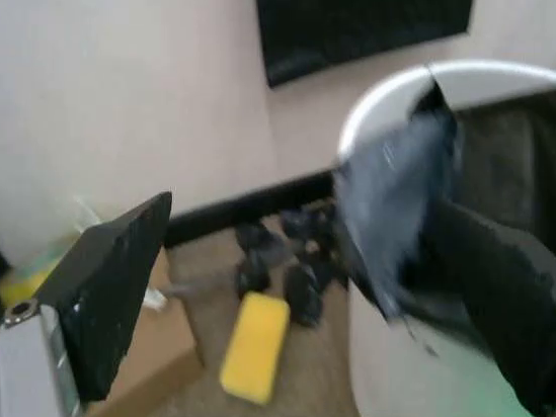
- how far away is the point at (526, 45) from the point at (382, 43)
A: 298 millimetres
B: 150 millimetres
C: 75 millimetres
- A: 298 millimetres
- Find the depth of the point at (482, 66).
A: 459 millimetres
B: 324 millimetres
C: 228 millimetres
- B: 324 millimetres
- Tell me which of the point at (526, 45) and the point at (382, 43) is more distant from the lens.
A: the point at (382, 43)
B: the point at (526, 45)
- B: the point at (526, 45)
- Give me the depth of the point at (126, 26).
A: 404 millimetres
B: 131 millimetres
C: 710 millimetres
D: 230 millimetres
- A: 404 millimetres
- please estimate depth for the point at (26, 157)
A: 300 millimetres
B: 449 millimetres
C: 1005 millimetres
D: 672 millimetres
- B: 449 millimetres
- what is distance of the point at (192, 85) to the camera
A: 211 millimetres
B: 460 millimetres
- B: 460 millimetres
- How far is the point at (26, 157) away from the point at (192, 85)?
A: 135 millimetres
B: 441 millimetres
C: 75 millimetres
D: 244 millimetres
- D: 244 millimetres
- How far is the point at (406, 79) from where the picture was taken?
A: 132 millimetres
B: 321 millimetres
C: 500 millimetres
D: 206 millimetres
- B: 321 millimetres
